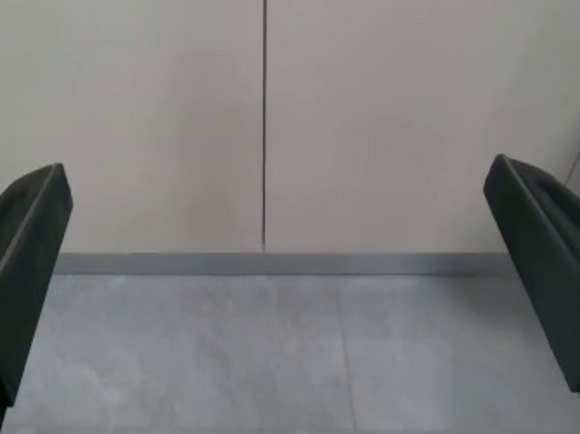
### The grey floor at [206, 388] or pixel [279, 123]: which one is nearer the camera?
pixel [279, 123]

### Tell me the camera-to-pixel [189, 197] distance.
about 80.5 cm

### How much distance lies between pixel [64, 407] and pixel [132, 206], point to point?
about 31.8 cm

